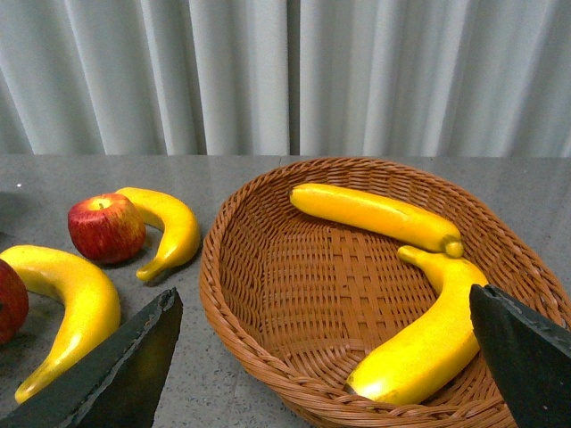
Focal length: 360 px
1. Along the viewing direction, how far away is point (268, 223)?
It's 0.397 m away.
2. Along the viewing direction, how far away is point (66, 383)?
It's 0.064 m away.
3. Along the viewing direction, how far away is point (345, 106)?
It's 0.645 m away.
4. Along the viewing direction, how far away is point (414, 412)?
It's 0.163 m away.
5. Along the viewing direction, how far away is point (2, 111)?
It's 0.664 m away.
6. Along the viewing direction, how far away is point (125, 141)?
It's 0.674 m away.
